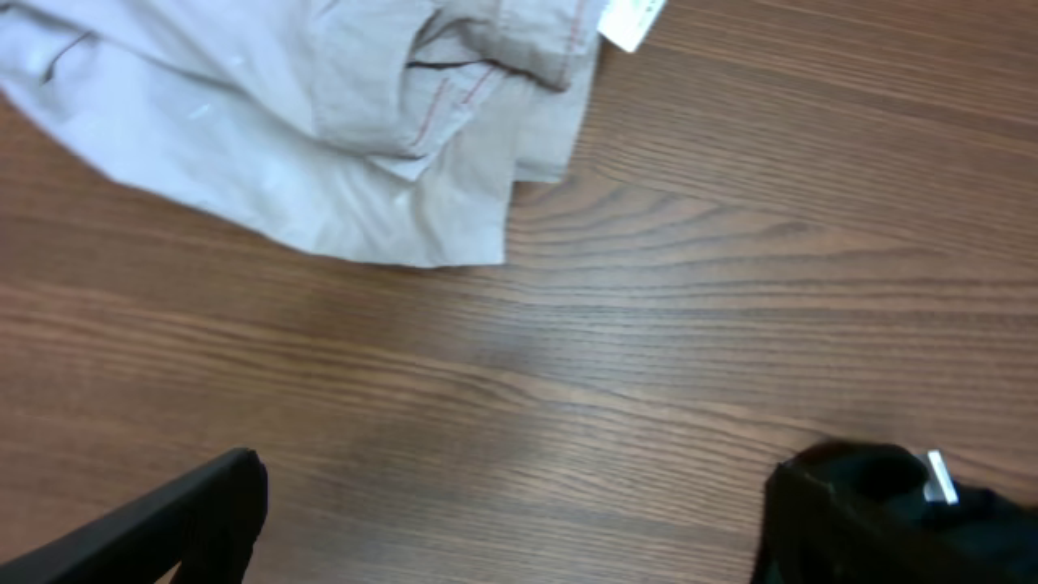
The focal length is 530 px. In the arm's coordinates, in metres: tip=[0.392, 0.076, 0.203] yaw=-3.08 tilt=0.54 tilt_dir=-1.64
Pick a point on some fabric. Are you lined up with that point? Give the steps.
Fabric: at (336, 120)
Going straight down, the gripper lands at: (490, 378)
Error right in the picture ≈ -0.066 m
Error up in the picture ≈ 0.112 m
Picture right, in the arm's axes = (cos(yaw), sin(yaw)) = (cos(-3.08), sin(-3.08)) = (-0.998, -0.062)
Picture up, in the arm's axes = (-sin(yaw), cos(yaw)) = (0.062, -0.998)
Move = error right · picture right + error up · picture up = -0.066 · (-0.998, -0.062) + 0.112 · (0.062, -0.998) = (0.073, -0.108) m
Goal = tip + move = (0.392, 0.076) + (0.073, -0.108) = (0.465, -0.032) m
Distance to move = √(0.073² + (-0.108)²) = 0.130 m
Lined up (within 0.02 m)? 0.130 ≥ 0.02, so no
